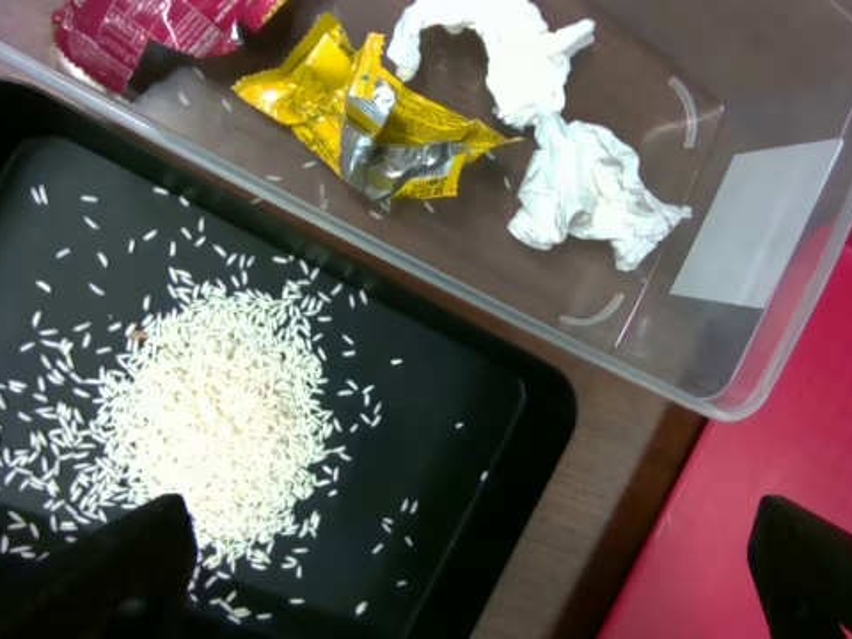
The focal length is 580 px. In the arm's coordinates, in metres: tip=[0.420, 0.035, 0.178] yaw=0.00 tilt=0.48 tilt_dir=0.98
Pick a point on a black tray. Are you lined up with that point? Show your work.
Black tray: at (0, 141)
Where the gripper would land: (365, 369)
Offset right in the picture ≈ -0.140 m
Offset up in the picture ≈ 0.094 m
Picture right, in the arm's axes = (cos(yaw), sin(yaw)) = (cos(0.00), sin(0.00)) = (1.000, 0.000)
Picture up, in the arm's axes = (-sin(yaw), cos(yaw)) = (0.000, 1.000)
Move = offset right * picture right + offset up * picture up = -0.140 * (1.000, 0.000) + 0.094 * (0.000, 1.000) = (-0.140, 0.094) m
New position = tip + move = (0.420, 0.035) + (-0.140, 0.094) = (0.280, 0.129) m
Distance to move = sqrt((-0.140)^2 + 0.094^2) = 0.169 m
Lined up (within 0.02 m)? 0.169 >= 0.02, so no
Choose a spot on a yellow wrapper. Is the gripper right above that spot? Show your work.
Yellow wrapper: at (394, 141)
Where the gripper would land: (365, 369)
Offset right in the picture ≈ 0.009 m
Offset up in the picture ≈ 0.100 m
Picture right, in the arm's axes = (cos(yaw), sin(yaw)) = (cos(0.00), sin(0.00)) = (1.000, 0.000)
Picture up, in the arm's axes = (-sin(yaw), cos(yaw)) = (0.000, 1.000)
Move = offset right * picture right + offset up * picture up = 0.009 * (1.000, 0.000) + 0.100 * (0.000, 1.000) = (0.009, 0.100) m
New position = tip + move = (0.420, 0.035) + (0.009, 0.100) = (0.429, 0.135) m
Distance to move = sqrt(0.009^2 + 0.100^2) = 0.100 m
Lined up (within 0.02 m)? 0.100 >= 0.02, so no
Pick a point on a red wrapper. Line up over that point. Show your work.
Red wrapper: at (107, 32)
Where the gripper would land: (365, 369)
Offset right in the picture ≈ -0.099 m
Offset up in the picture ≈ 0.134 m
Picture right, in the arm's axes = (cos(yaw), sin(yaw)) = (cos(0.00), sin(0.00)) = (1.000, 0.000)
Picture up, in the arm's axes = (-sin(yaw), cos(yaw)) = (0.000, 1.000)
Move = offset right * picture right + offset up * picture up = -0.099 * (1.000, 0.000) + 0.134 * (0.000, 1.000) = (-0.099, 0.134) m
New position = tip + move = (0.420, 0.035) + (-0.099, 0.134) = (0.321, 0.169) m
Distance to move = sqrt((-0.099)^2 + 0.134^2) = 0.167 m
Lined up before the move (within 0.02 m)? 0.167 >= 0.02, so no
